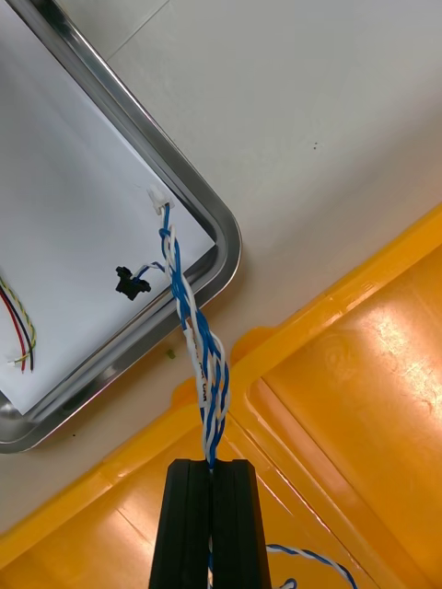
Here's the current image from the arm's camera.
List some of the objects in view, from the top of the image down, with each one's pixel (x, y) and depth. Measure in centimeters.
- white paper sheet: [75, 206], 27.0 cm
- silver metal tray: [208, 276], 25.7 cm
- yellow plastic bin: [335, 409], 29.6 cm

